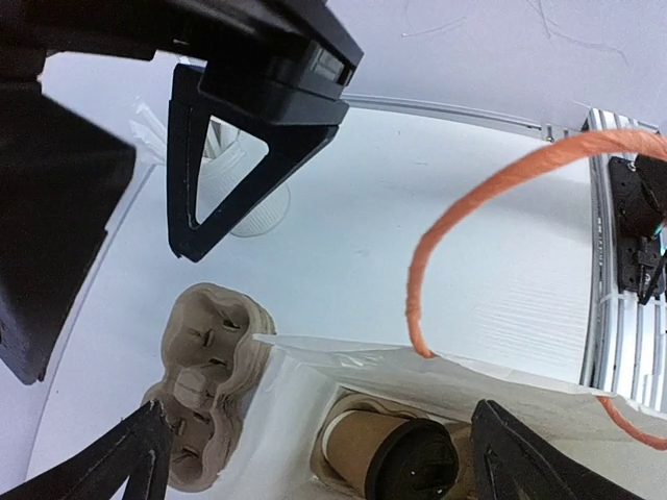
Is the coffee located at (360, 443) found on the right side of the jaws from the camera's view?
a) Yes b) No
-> a) Yes
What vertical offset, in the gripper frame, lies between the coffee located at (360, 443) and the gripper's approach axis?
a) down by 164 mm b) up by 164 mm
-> a) down by 164 mm
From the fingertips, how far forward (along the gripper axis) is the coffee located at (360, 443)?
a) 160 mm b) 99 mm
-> b) 99 mm
